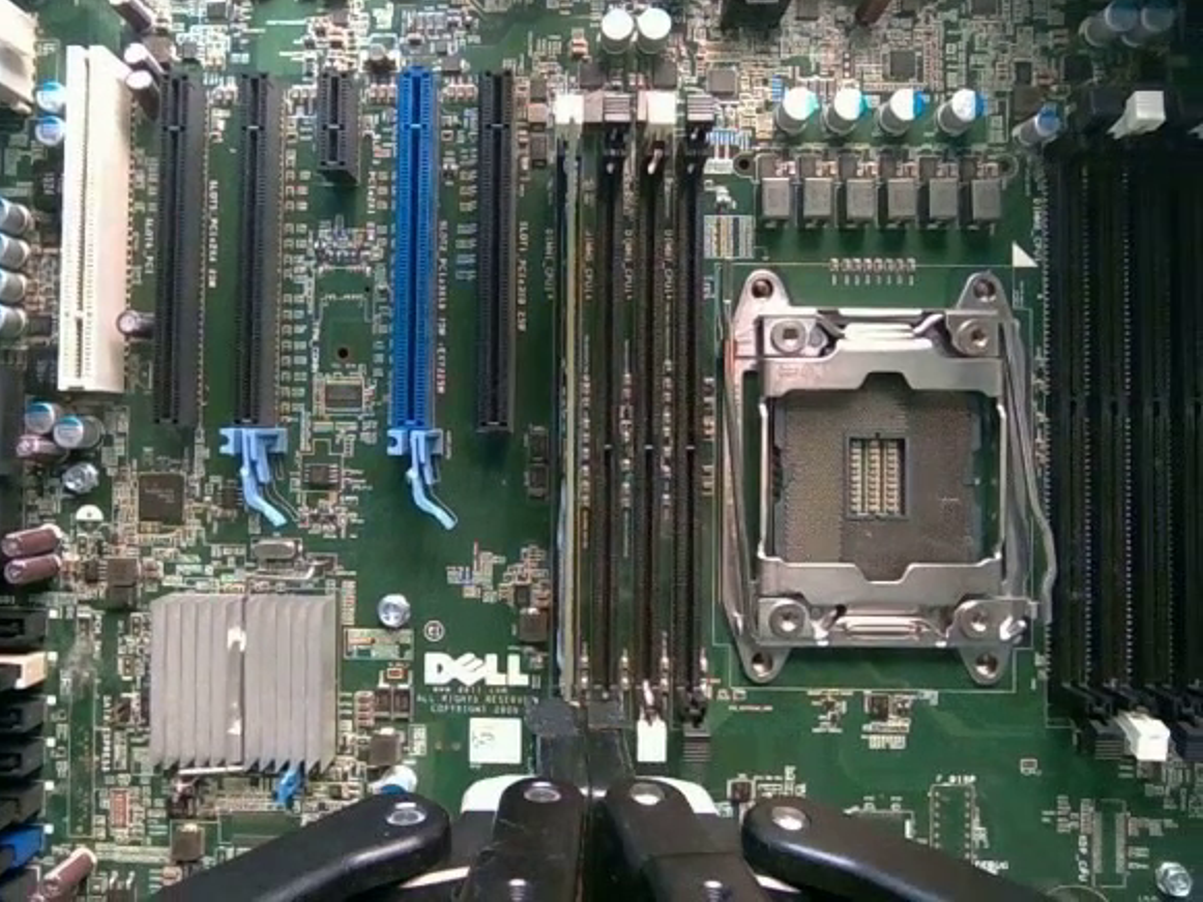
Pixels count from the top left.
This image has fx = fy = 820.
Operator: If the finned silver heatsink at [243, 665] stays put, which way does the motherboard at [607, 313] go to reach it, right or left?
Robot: Left
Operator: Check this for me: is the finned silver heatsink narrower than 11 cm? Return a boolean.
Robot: True
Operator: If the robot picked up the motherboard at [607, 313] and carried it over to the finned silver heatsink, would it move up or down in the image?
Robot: Down
